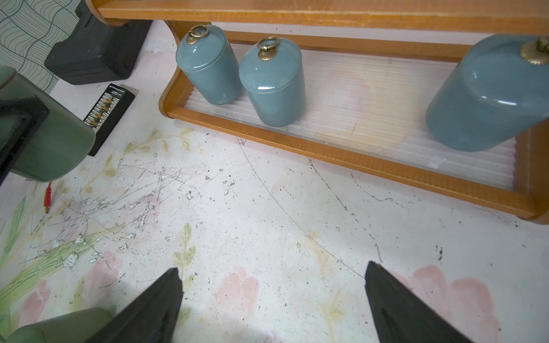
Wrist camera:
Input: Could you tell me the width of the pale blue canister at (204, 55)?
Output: 72 millimetres
